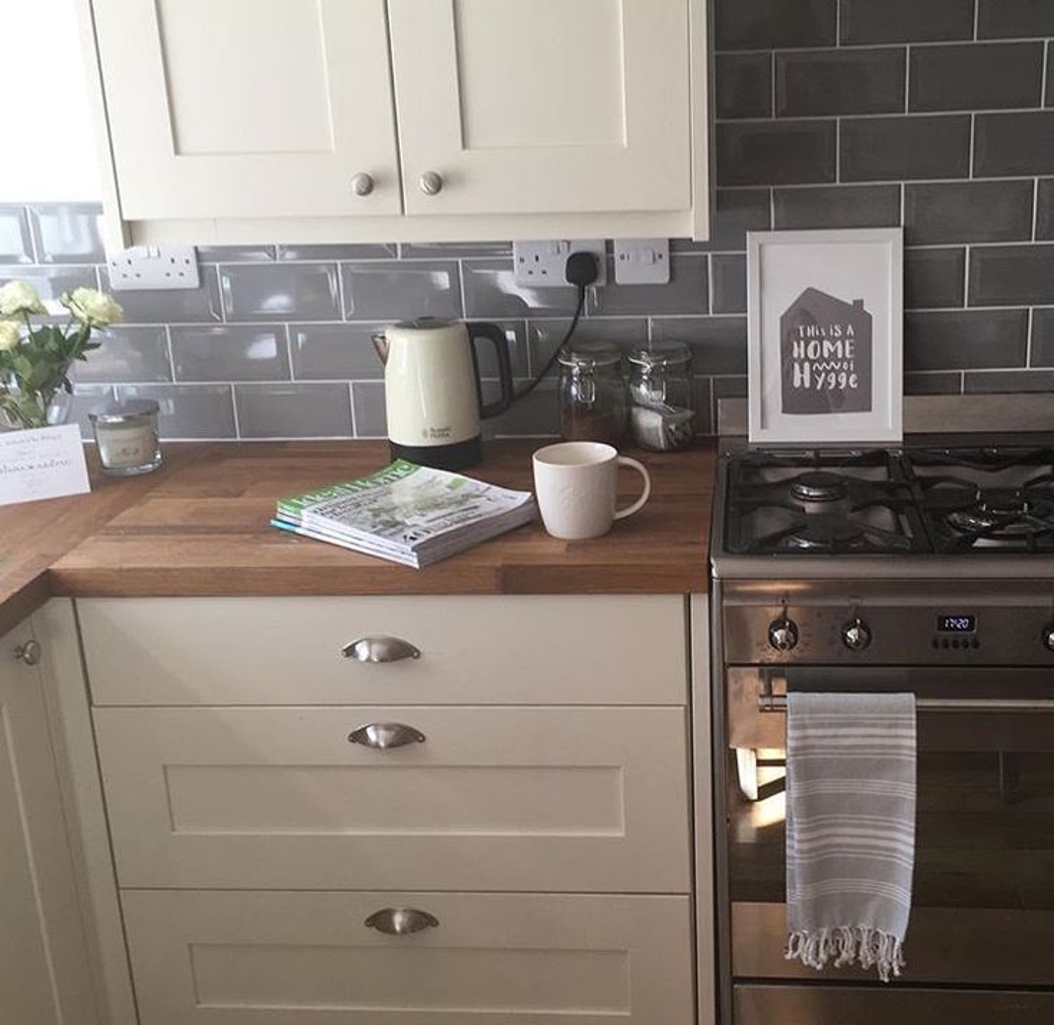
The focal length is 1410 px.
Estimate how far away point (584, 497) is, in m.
1.82
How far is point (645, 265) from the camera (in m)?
2.26
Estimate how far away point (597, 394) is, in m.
2.23
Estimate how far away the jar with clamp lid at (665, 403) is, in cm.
222.1
